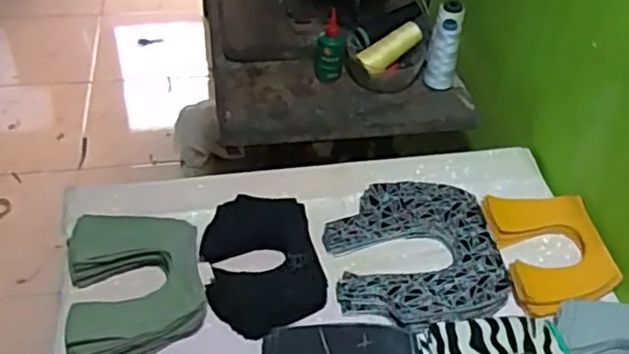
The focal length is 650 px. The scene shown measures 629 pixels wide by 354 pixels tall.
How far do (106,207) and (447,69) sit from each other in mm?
530

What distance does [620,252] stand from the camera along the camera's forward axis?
747 millimetres

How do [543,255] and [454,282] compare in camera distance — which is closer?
[454,282]

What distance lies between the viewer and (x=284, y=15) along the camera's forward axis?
1118 mm

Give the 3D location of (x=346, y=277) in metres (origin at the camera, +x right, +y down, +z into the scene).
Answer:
(0.037, 0.108, 0.728)

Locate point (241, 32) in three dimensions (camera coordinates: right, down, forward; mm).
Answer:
(-120, -241, 1061)

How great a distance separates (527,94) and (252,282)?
0.483 metres

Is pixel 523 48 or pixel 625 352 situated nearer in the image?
pixel 625 352

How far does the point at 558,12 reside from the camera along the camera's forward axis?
834mm

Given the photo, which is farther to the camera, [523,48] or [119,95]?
[119,95]

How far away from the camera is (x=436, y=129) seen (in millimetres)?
970

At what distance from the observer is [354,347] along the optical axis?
657 mm

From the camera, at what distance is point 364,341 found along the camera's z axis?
66.0cm

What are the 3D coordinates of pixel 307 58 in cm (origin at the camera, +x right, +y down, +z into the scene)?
(-1.0, -19.3, 103.8)

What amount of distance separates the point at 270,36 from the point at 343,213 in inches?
15.90

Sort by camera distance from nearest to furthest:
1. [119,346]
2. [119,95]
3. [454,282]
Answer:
1. [119,346]
2. [454,282]
3. [119,95]

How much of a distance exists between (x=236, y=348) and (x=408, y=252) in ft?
0.742

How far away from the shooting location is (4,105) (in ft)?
6.523

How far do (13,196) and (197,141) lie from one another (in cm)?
48.8

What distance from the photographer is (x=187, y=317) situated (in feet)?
2.165

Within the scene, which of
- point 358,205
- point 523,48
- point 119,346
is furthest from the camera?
point 523,48

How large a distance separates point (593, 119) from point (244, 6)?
61.7 cm

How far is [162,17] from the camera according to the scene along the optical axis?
2.337 m
